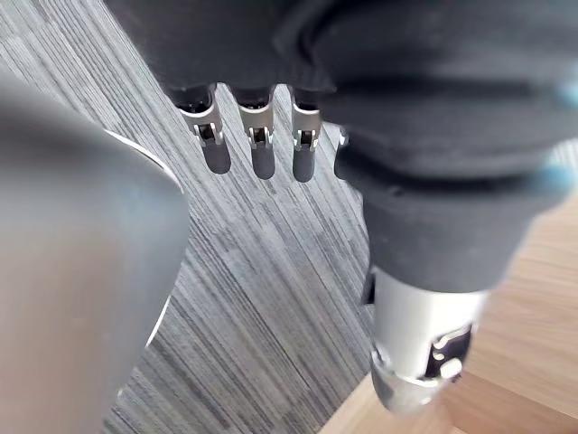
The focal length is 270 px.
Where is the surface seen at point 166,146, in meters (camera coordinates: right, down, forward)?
(-0.259, -0.157, 0.543)

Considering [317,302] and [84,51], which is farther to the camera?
[317,302]

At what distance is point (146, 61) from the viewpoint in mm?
71

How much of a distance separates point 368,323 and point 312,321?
0.646ft

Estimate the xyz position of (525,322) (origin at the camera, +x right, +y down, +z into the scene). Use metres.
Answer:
(0.418, 0.178, 0.499)

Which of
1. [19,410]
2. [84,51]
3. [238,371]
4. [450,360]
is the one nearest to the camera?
[450,360]

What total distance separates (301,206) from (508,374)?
0.577 m

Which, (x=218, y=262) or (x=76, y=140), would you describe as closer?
(x=76, y=140)

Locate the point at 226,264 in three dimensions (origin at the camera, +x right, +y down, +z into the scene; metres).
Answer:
(-0.156, 0.086, 0.601)

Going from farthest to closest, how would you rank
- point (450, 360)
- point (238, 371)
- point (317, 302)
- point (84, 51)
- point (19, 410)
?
1. point (317, 302)
2. point (238, 371)
3. point (84, 51)
4. point (19, 410)
5. point (450, 360)

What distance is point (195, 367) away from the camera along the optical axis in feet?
1.874

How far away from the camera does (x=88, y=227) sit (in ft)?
0.408

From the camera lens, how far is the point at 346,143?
61 millimetres

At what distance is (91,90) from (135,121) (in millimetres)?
80

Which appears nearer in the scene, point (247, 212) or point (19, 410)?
point (19, 410)

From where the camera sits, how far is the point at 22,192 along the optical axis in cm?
10.5

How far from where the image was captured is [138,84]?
1.701 ft

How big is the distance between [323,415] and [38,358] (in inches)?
30.79

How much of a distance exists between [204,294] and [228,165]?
470 mm

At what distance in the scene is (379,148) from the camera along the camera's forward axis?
5.1cm

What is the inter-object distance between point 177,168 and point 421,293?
1.874ft

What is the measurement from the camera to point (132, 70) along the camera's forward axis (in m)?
0.514

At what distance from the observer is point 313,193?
712mm
